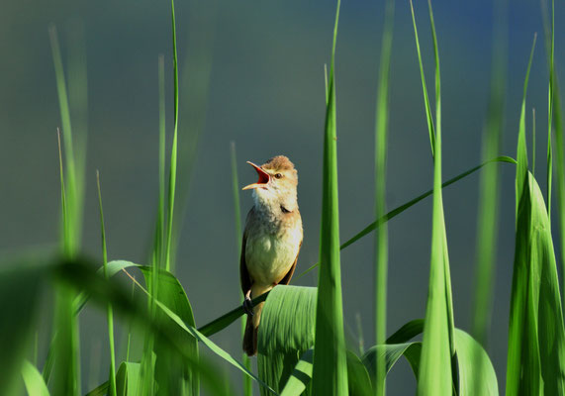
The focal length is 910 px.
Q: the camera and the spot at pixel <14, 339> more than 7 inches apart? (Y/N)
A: Y.
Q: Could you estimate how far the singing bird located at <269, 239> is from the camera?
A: ~28.9 inches.
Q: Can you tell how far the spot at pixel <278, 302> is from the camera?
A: ~18.8 inches.
